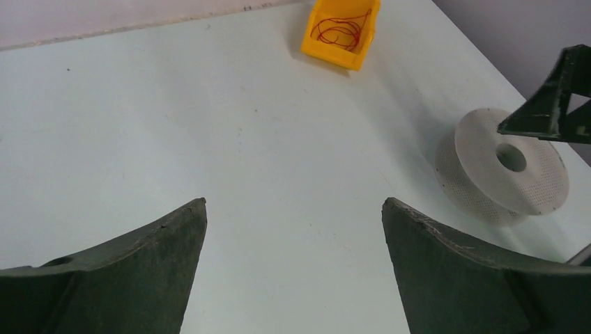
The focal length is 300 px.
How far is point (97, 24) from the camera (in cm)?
54.1
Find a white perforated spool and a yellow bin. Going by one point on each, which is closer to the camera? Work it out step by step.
White perforated spool: at (530, 191), depth ~ 46.2 cm
Yellow bin: at (341, 22), depth ~ 67.0 cm
Compare the depths: 46.2 < 67.0
Closer to the camera: white perforated spool
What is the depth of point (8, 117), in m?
0.437
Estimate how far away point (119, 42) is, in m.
0.538
